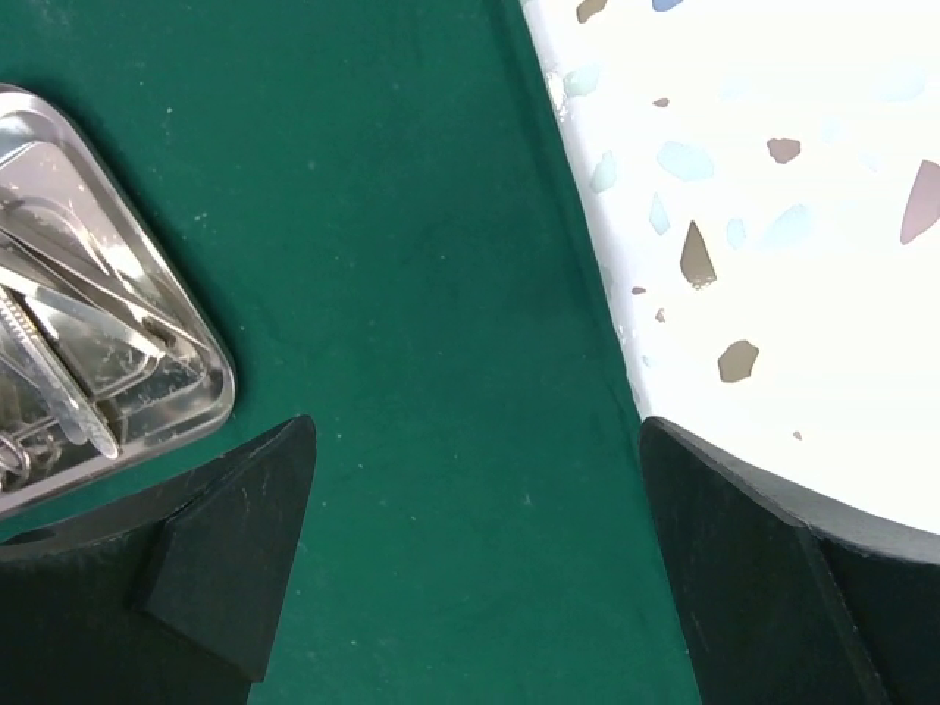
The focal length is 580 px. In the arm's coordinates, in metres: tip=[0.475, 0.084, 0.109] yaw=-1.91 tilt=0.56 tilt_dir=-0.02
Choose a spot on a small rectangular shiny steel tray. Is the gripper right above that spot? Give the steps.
Small rectangular shiny steel tray: at (115, 370)
Spot straight below the gripper: (522, 328)
Offset right in the image ≈ -0.199 m
Offset up in the image ≈ -0.031 m
Image right, in the arm's axes = (cos(yaw), sin(yaw)) = (cos(-1.91), sin(-1.91)) = (-0.333, -0.943)
Image up, in the arm's axes = (-sin(yaw), cos(yaw)) = (0.943, -0.333)
Move = offset right · image right + offset up · image up = -0.199 · (-0.333, -0.943) + (-0.031) · (0.943, -0.333) = (0.037, 0.198) m
Goal = tip + move = (0.475, 0.084) + (0.037, 0.198) = (0.512, 0.282) m
Length of the move = √(0.037² + 0.198²) = 0.201 m
Lined up (within 0.02 m)? 0.201 ≥ 0.02, so no
